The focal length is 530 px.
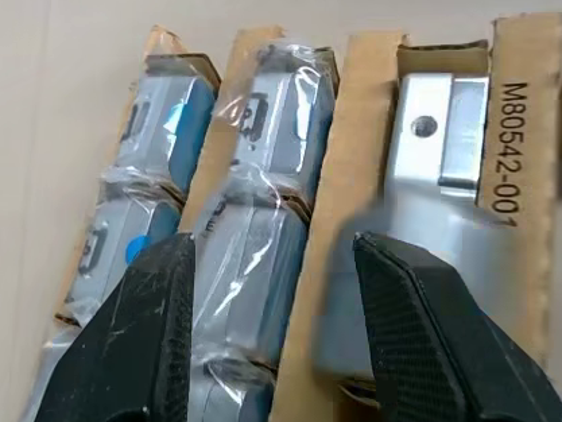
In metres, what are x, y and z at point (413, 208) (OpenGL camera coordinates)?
(0.032, 0.001, -0.133)

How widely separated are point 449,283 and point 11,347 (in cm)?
19.1

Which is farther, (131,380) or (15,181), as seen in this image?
(15,181)

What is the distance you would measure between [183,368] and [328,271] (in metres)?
0.065

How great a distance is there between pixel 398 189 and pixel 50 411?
0.100 meters

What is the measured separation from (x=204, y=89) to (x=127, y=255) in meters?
0.063

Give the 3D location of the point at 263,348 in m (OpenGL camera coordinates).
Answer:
(-0.004, -0.034, -0.130)

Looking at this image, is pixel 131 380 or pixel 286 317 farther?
pixel 286 317

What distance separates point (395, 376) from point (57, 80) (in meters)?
0.242

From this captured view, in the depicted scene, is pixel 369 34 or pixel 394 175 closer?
pixel 394 175

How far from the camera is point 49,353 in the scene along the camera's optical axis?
0.490 ft

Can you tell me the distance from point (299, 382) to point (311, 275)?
0.089 feet

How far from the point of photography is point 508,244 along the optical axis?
0.131 meters

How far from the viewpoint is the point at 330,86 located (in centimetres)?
16.4

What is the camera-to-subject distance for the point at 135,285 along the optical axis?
3.18 inches

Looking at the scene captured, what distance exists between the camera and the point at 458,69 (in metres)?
0.150

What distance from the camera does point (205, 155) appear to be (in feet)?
0.553

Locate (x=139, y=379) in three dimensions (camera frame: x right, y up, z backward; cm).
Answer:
(-1.7, -2.0, -6.3)

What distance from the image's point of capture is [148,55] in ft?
0.598

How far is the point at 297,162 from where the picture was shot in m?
0.148

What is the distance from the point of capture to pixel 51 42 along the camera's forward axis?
10.99 inches

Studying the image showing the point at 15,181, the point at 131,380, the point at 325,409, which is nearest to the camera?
the point at 131,380

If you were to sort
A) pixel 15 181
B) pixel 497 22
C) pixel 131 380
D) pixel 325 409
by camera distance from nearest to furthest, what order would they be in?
pixel 131 380 → pixel 325 409 → pixel 497 22 → pixel 15 181
